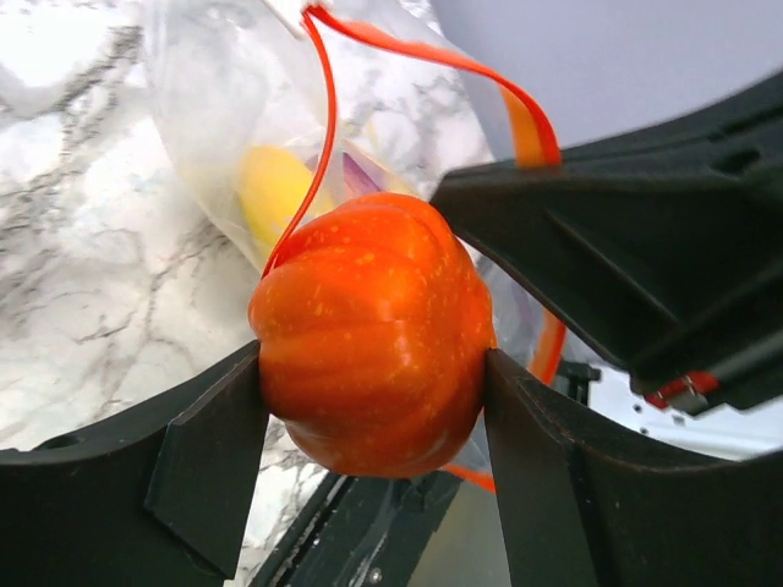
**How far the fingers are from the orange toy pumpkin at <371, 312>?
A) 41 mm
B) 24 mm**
A)

